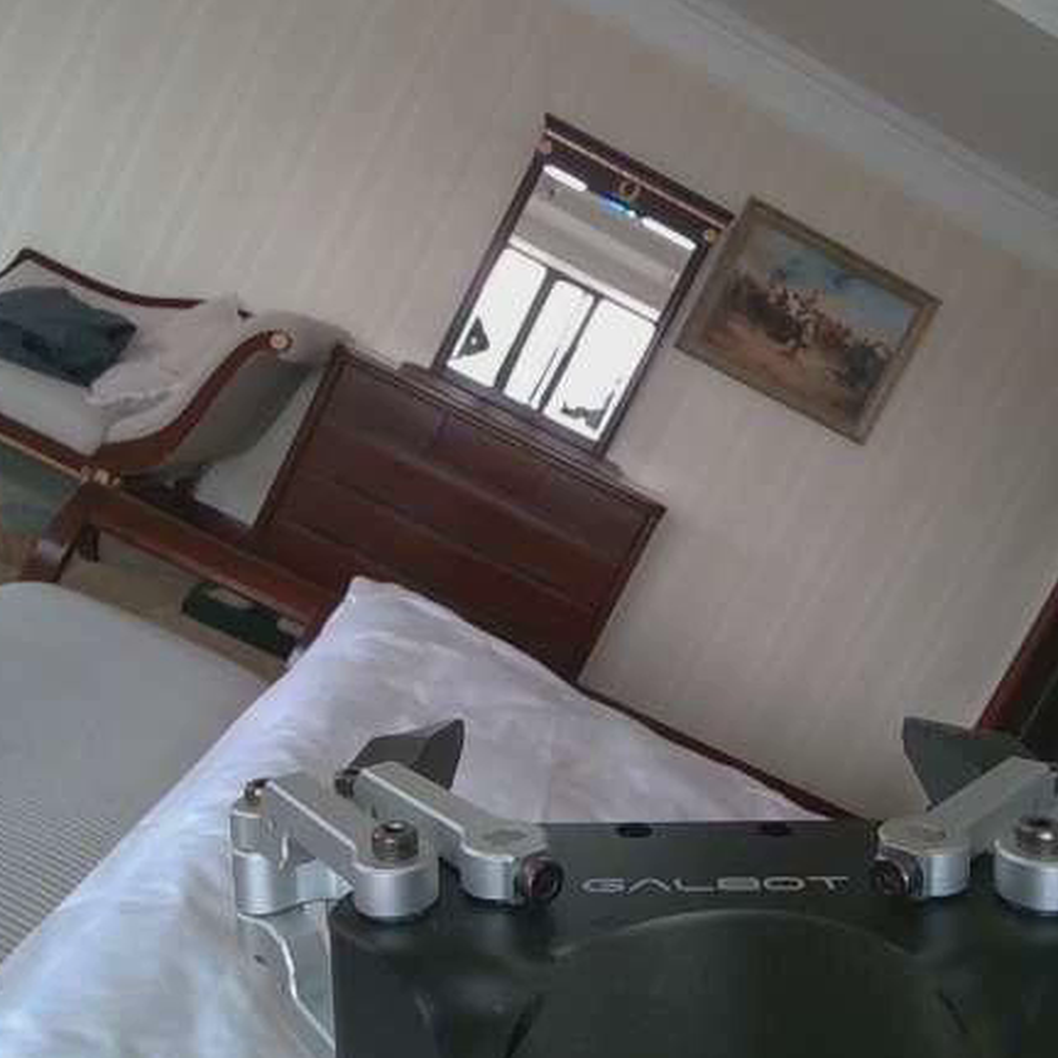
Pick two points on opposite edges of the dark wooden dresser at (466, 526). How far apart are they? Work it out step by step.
Real size ≈ 113.5 cm
Opposite edges: (295, 441), (615, 601)
Size in pixels = √((615 - 295)² + (601 - 441)²) = 358 px
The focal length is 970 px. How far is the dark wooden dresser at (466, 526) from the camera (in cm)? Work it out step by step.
Depth = focal length · real size / size in pixels = 970 · 113.5 / 358 = 307.5 cm
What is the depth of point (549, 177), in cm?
339.0
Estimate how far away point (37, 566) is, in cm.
150.7
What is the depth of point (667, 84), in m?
3.42
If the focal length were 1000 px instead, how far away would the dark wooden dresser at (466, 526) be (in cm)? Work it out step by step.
Depth = focal length · real size / size in pixels = 1000 · 113.5 / 358 = 317.0 cm
